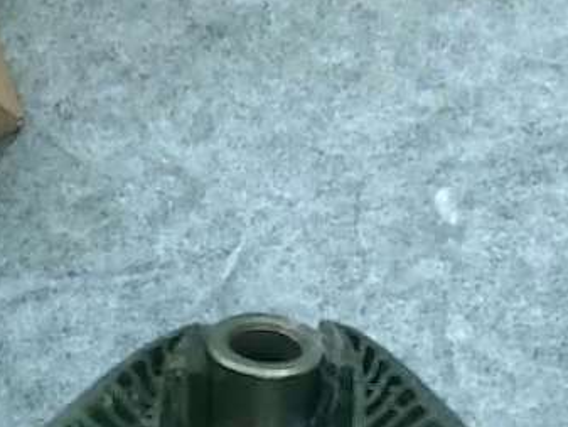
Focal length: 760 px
(1) how far away is the point at [445, 220] from the camera in this shot
Measure in centimetres.
Solution: roughly 19 cm
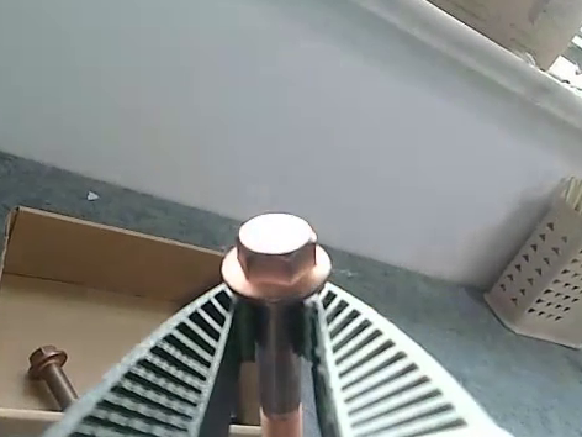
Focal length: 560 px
(2) how far away is the point at [46, 219] from the camera in this shot
Measure in centimetres.
Solution: roughly 35 cm
